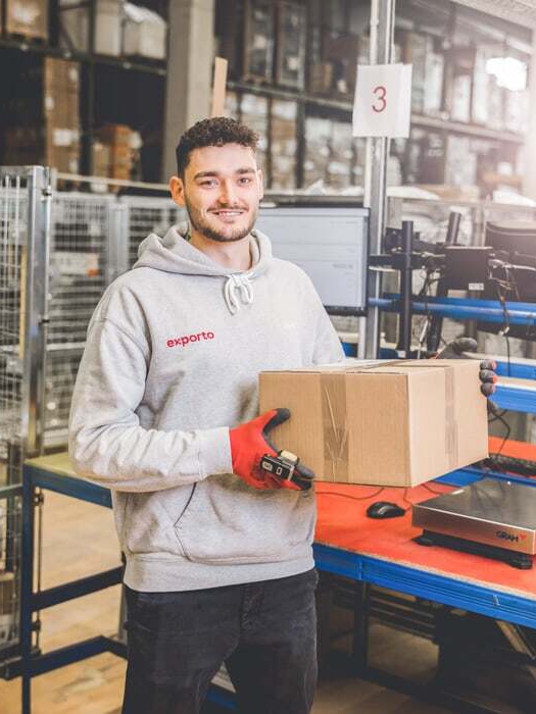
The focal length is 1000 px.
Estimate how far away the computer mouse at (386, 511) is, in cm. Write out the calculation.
Opposite edges: (365, 512), (406, 509)
True size ≈ 9.7 cm
Apparent size = √((406 − 365)² + (512 − 509)²) = 41 px
Distance from the camera = focal length × true size ÷ apparent size = 1000 × 9.7 ÷ 41 = 236.6 cm
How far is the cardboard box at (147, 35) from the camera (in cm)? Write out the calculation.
Opposite edges: (143, 6), (143, 58)
True size ≈ 35.1 cm
Apparent size = 58 − 6 = 52 px
Distance from the camera = focal length × true size ÷ apparent size = 1000 × 35.1 ÷ 52 = 675.0 cm
